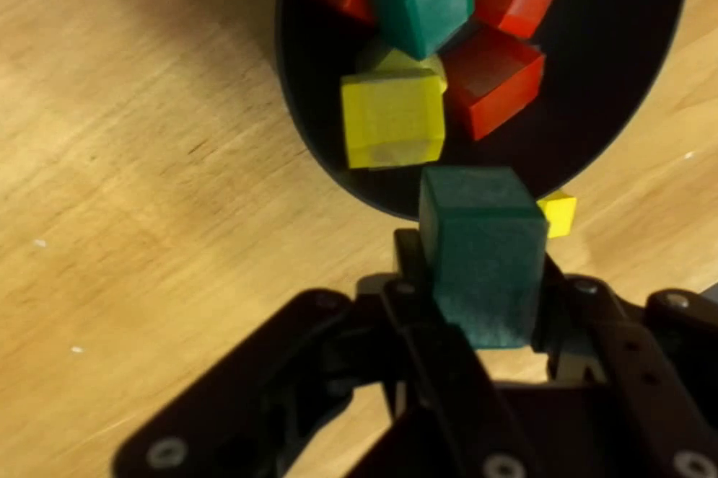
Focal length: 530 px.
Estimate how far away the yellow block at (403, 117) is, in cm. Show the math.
Actual span ≈ 4.1 cm
Endpoints: (344, 122), (443, 114)
Span in pixels = sqrt((443 - 344)^2 + (122 - 114)^2) = 99 px
Depth = focal length * actual span / span in pixels = 530 * 4.1 / 99 = 21.9 cm
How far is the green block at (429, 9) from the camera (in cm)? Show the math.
Actual span ≈ 3.9 cm
Endpoints: (374, 9), (473, 9)
Span in pixels = 473 - 374 = 99 px
Depth = focal length * actual span / span in pixels = 530 * 3.9 / 99 = 20.9 cm
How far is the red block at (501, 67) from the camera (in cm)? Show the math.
Actual span ≈ 4.6 cm
Endpoints: (450, 107), (530, 45)
Span in pixels = sqrt((530 - 450)^2 + (107 - 45)^2) = 101 px
Depth = focal length * actual span / span in pixels = 530 * 4.6 / 101 = 24.1 cm
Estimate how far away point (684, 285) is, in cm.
43.0
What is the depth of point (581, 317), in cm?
11.3
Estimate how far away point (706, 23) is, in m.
0.308
